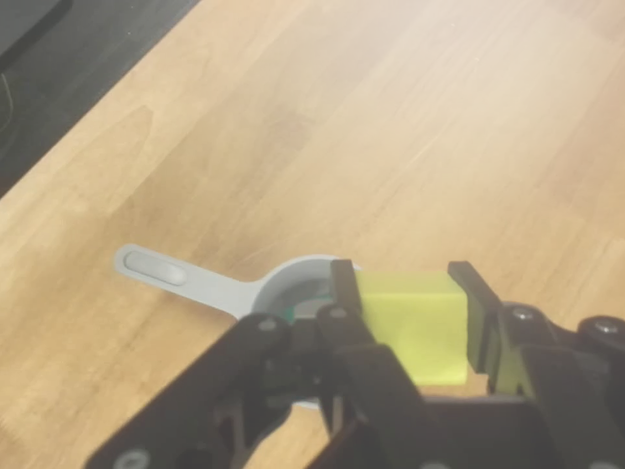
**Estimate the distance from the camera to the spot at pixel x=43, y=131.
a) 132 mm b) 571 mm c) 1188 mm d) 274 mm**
c) 1188 mm

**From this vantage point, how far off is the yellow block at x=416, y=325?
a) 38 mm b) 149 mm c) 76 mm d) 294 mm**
b) 149 mm

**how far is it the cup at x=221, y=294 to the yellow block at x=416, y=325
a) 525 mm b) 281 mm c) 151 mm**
c) 151 mm

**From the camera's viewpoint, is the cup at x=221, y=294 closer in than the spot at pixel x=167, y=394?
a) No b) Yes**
a) No

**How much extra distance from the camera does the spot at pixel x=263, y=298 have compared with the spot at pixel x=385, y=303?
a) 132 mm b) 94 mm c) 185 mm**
a) 132 mm

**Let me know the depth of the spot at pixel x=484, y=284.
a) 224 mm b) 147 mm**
b) 147 mm

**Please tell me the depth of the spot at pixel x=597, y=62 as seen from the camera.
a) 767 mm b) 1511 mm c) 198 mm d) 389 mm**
d) 389 mm

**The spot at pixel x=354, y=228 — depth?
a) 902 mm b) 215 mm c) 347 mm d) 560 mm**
c) 347 mm

